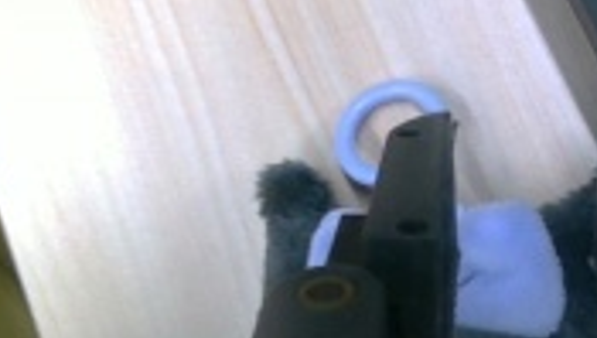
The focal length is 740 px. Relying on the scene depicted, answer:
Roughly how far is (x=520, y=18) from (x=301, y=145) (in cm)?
6.1

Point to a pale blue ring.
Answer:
(390, 128)

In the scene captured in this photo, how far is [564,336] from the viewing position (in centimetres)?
11.6

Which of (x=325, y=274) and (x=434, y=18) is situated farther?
(x=434, y=18)

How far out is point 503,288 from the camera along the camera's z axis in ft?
0.38

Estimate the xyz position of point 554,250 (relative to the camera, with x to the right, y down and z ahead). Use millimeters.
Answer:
(42, 14, 118)

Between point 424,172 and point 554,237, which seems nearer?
point 424,172

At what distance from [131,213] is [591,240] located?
12.1 cm

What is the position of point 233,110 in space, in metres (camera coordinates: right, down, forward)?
(-0.015, -0.015, 0.191)

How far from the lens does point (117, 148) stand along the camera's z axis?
201 mm

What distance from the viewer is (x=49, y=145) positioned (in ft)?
0.68

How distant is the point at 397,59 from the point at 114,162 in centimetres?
7.7

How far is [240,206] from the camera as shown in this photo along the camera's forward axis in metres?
0.19

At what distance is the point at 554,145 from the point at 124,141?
0.11 metres

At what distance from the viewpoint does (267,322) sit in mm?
70

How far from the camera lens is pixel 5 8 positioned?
0.21 meters

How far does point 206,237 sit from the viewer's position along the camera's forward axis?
19.3cm

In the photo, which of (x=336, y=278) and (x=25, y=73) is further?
(x=25, y=73)
